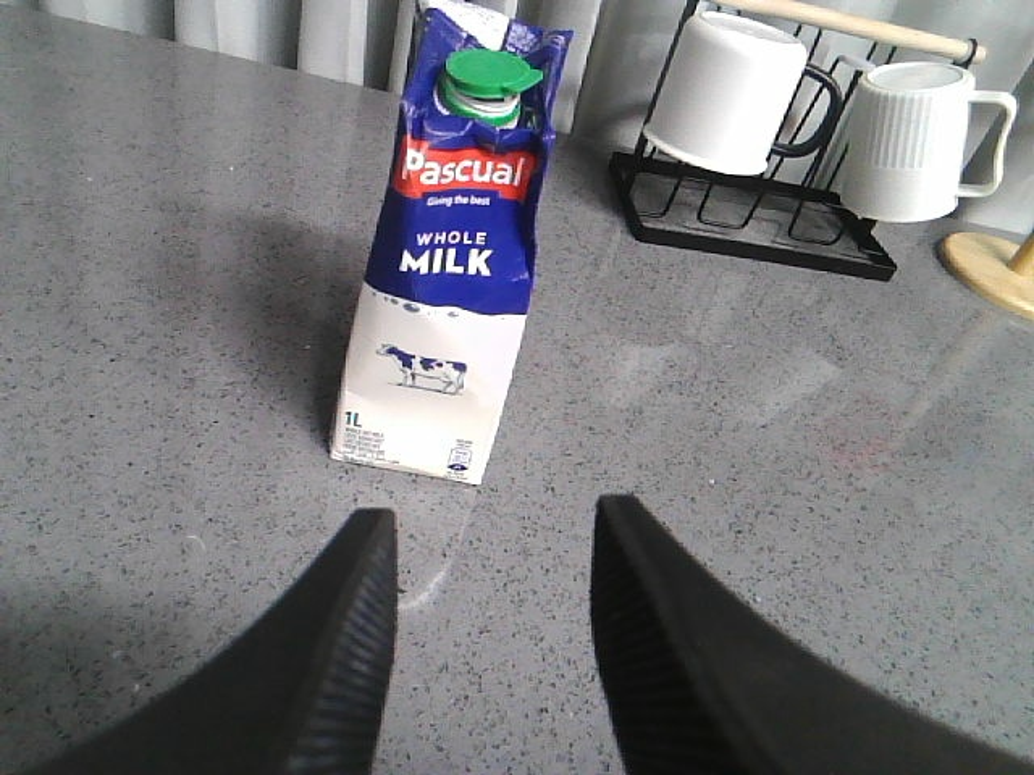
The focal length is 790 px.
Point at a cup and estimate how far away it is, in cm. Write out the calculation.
Pixel: (899, 176)
Edge pixels: (910, 221), (942, 63)
Size in pixels = √((942 − 910)² + (221 − 63)²) = 161 px
Actual size ≈ 11.5 cm
Depth = focal length × actual size / size in pixels = 790 × 11.5 / 161 = 56.4 cm
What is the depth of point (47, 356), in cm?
38.7
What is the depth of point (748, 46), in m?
0.526
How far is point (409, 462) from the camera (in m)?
0.373
